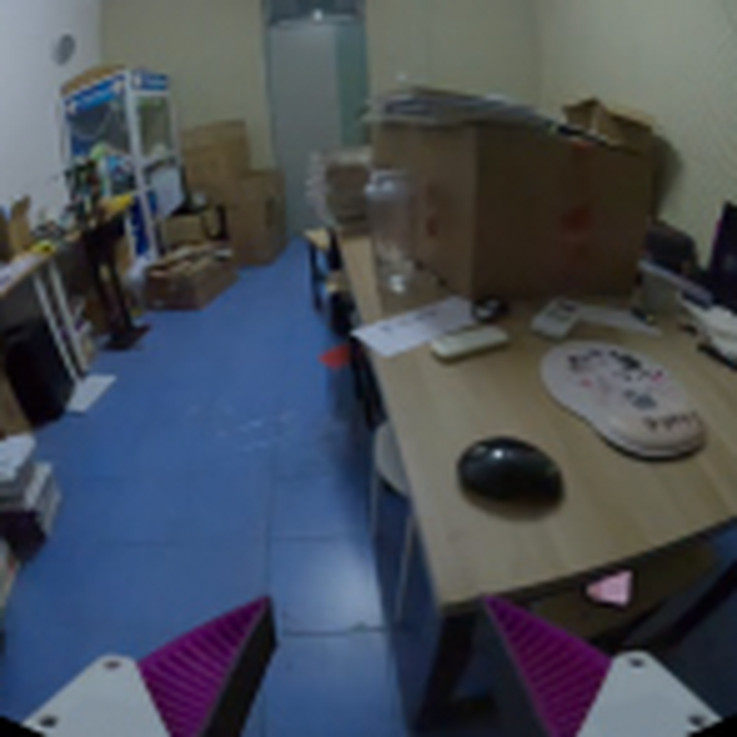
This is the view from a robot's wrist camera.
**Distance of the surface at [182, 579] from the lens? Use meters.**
It's 1.089 m away.

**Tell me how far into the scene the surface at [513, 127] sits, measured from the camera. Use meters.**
The depth is 0.589 m.

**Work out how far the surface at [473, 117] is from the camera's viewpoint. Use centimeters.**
The camera is 58.3 cm from the surface at [473, 117].

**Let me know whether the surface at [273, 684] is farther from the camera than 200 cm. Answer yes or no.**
No.

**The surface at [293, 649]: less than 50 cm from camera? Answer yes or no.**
No.

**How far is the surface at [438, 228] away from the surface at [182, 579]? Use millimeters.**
roughly 1135 mm

